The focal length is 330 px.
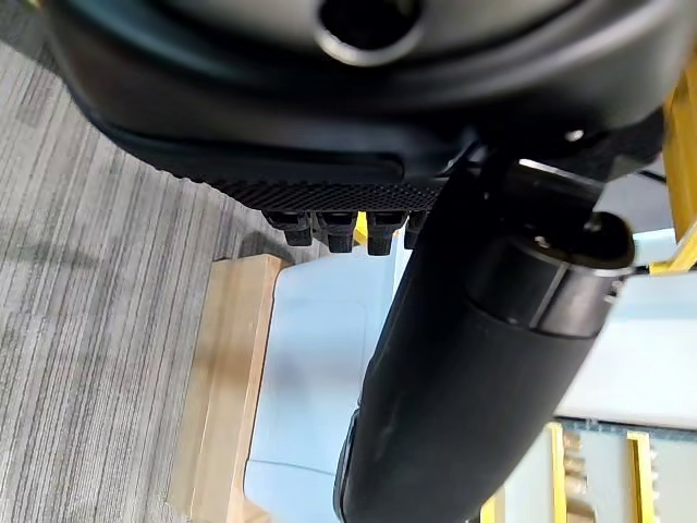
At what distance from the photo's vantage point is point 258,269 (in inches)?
27.19

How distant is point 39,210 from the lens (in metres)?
0.526

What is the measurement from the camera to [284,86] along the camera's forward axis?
4.6 centimetres

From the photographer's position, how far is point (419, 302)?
61 mm

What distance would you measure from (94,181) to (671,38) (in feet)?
2.533

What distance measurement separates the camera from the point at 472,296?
54 mm

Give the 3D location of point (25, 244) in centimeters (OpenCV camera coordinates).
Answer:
(-53.4, -4.8, 51.1)

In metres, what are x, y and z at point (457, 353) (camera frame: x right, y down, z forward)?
(0.016, 0.014, 0.057)

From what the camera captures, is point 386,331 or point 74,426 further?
point 74,426

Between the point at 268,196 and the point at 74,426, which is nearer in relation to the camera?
the point at 268,196

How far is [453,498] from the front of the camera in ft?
0.237

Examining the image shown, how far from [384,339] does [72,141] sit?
748mm

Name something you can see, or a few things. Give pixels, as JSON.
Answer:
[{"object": "box wall", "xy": [316, 360]}]

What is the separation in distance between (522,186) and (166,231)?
0.785 m

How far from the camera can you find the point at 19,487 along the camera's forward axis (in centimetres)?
48.9

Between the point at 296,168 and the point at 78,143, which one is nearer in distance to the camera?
the point at 296,168

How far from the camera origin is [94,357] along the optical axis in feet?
1.914

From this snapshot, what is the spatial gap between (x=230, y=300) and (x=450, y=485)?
27.86 inches
